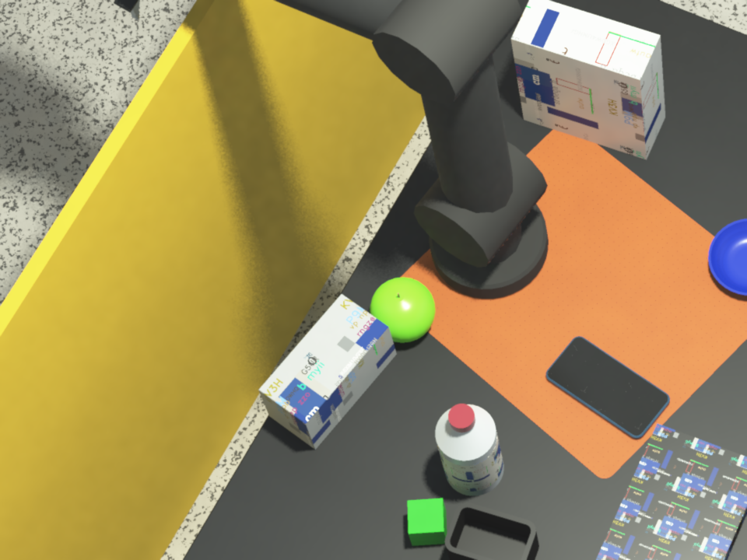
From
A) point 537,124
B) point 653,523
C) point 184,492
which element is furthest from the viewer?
point 184,492

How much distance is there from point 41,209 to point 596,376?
121.0cm

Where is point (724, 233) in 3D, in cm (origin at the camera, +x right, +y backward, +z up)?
(42.1, -331.9, 5.6)

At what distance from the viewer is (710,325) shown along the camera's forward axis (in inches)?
129.49

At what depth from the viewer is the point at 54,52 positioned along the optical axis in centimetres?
429.9

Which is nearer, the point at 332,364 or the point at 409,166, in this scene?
the point at 332,364

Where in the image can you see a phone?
(608, 387)

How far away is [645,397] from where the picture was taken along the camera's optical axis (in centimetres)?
325.1

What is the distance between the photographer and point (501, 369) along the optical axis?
10.820 feet

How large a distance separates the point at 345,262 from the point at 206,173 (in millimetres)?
617

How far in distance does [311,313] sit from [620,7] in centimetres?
79.1

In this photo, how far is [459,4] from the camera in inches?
112.27

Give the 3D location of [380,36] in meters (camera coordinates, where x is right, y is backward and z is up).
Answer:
(0.007, -2.874, 0.253)

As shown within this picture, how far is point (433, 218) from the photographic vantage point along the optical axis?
323.0 cm

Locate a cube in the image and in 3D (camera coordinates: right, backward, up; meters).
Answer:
[426,521], at (0.061, -3.183, -0.278)

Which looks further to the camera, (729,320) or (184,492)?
(184,492)

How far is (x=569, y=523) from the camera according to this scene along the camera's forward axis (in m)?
3.204

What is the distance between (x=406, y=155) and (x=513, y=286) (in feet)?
2.805

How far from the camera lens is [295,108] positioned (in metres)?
3.680
